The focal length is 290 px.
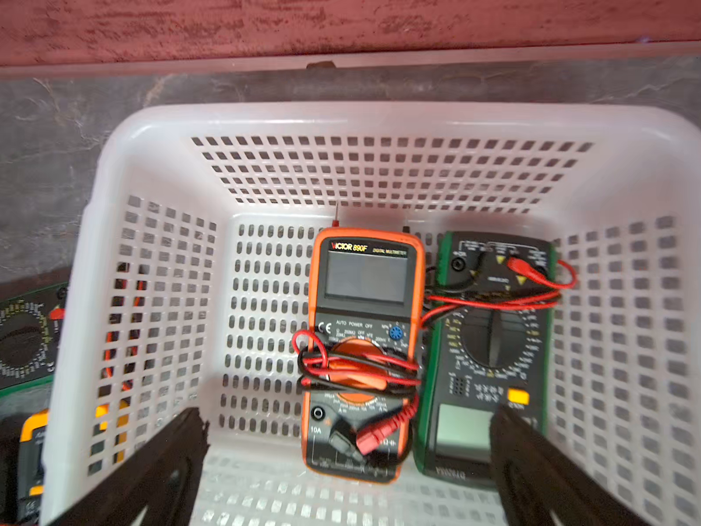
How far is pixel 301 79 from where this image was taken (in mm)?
291

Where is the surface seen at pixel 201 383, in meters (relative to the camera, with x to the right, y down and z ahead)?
(-0.130, 0.097, 0.254)

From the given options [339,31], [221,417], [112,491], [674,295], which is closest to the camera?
[112,491]

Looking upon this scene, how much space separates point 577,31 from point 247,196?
0.341 m

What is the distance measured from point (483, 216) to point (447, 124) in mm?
103

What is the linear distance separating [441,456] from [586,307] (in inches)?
5.48

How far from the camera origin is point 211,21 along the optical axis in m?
0.278

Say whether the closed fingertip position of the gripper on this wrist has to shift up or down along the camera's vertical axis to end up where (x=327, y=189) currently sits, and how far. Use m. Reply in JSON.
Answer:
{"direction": "up", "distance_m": 0.103}

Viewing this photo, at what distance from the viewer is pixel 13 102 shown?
0.314 metres

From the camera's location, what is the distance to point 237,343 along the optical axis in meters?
0.265

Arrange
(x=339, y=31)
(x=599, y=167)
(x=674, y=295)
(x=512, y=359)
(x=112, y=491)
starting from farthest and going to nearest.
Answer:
(x=339, y=31), (x=512, y=359), (x=599, y=167), (x=674, y=295), (x=112, y=491)

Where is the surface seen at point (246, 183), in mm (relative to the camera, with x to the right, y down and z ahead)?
(-82, -59, 229)

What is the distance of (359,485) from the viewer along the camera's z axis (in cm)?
22.6

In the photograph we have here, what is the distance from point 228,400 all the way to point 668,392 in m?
0.295

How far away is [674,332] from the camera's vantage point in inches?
6.24

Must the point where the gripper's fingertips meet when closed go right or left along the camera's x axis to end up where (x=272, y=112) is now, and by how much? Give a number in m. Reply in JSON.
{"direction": "left", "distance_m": 0.045}

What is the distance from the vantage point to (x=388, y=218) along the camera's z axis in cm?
25.7

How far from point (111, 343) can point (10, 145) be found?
30.1cm

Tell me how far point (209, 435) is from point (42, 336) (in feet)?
0.562

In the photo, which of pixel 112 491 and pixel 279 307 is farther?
pixel 279 307

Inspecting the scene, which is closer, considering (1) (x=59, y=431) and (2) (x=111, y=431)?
(1) (x=59, y=431)

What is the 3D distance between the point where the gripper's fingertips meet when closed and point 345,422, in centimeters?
12.9

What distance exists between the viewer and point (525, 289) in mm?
212

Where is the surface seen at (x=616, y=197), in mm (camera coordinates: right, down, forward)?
(164, -38, 187)

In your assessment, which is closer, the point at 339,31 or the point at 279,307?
the point at 279,307

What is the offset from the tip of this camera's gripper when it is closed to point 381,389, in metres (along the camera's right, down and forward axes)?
(0.023, 0.032, 0.108)

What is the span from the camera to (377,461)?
211 mm
